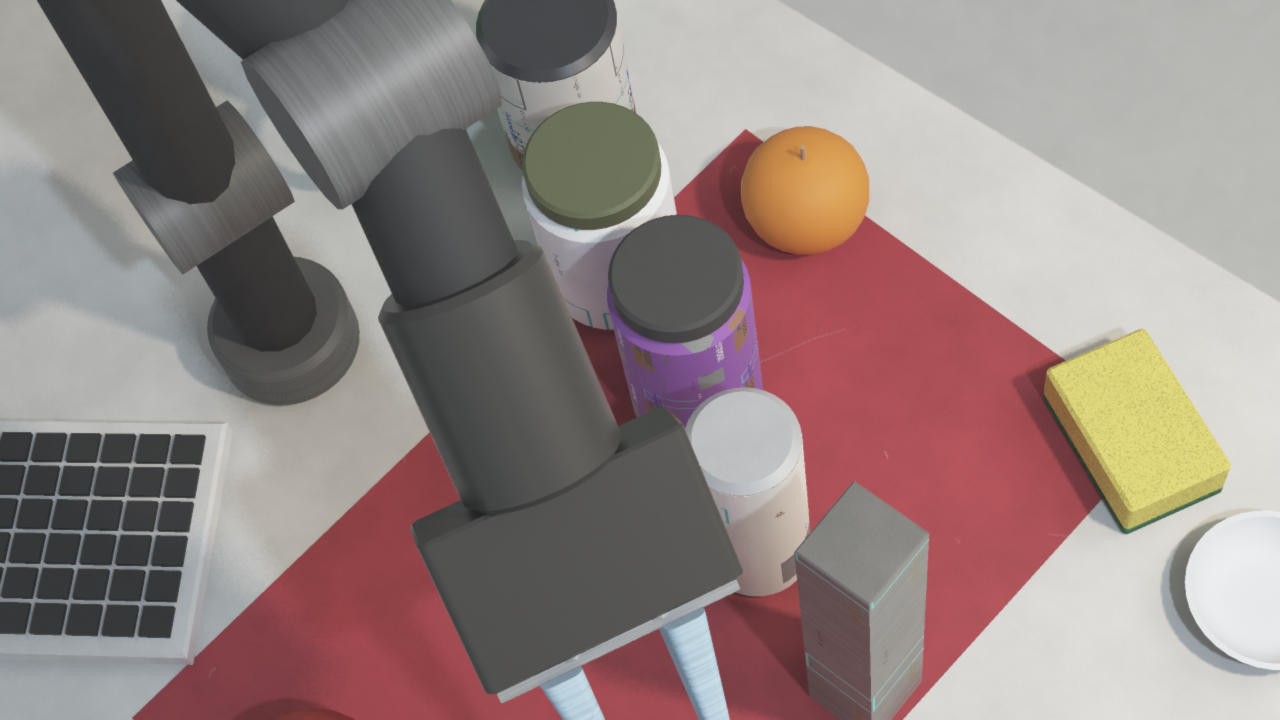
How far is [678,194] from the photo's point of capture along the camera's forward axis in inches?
44.02

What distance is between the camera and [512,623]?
0.701 m

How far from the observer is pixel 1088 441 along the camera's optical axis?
99.2 cm

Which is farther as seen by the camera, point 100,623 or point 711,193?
point 711,193

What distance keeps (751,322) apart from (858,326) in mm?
116

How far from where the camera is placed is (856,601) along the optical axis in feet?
2.644

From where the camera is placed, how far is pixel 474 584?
0.695m

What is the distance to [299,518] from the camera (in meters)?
1.053

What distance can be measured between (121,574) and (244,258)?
18.1 centimetres

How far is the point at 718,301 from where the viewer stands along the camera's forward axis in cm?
93.2

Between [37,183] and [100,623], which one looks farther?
[37,183]

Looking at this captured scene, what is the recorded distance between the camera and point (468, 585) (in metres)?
0.694

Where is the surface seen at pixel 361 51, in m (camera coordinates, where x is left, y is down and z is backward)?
(0.087, -0.097, -0.635)

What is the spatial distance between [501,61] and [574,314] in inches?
5.47

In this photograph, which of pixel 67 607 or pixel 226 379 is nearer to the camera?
pixel 67 607

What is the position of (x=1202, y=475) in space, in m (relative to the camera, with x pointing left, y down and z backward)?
(-0.271, 0.056, -0.976)

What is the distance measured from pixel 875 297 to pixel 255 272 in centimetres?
32.4
